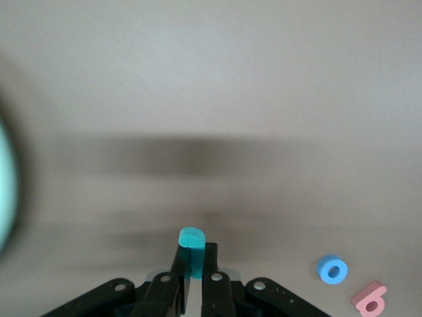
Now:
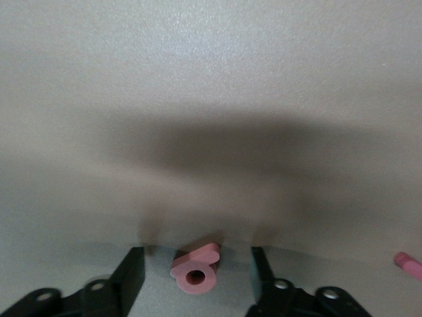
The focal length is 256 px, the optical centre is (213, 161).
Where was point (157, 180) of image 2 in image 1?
[340, 249]
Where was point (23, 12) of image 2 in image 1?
[266, 168]
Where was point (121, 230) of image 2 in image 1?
[317, 285]
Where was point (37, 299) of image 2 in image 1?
on the gripper
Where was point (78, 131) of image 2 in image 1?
[293, 229]
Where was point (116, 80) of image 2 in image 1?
[317, 196]
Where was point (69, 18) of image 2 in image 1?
[292, 167]
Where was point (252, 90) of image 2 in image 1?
[394, 187]
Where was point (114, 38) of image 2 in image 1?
[317, 173]
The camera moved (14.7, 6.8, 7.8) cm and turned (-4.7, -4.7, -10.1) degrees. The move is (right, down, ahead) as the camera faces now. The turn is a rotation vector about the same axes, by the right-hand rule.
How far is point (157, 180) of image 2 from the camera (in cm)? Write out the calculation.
Same point in image 1: (340, 249)
Lens distortion: small
Corrected for the turn = (340, 249) rotated by (4.7, 4.7, 10.1) degrees = (347, 252)
Disparity in x = 347 - 157 = 190 px
Pixels from centre = 347 - 213 = 134 px
Depth = (focal length × move right - pixels from centre × move ahead) / disparity = (256 × 14.7 - 134 × 7.8) / 190 = (3763.2 - 1045.2) / 190 = 2718 / 190 = 14.3 cm
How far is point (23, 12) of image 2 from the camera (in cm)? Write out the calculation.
Same point in image 1: (266, 168)
Lens distortion: small
Corrected for the turn = (266, 168) rotated by (4.7, 4.7, 10.1) degrees = (288, 158)
Disparity in x = 288 - 23 = 265 px
Pixels from centre = 288 - 213 = 75 px
Depth = (focal length × move right - pixels from centre × move ahead) / disparity = (256 × 14.7 - 75 × 7.8) / 265 = (3763.2 - 585) / 265 = 3178.2 / 265 = 12.0 cm
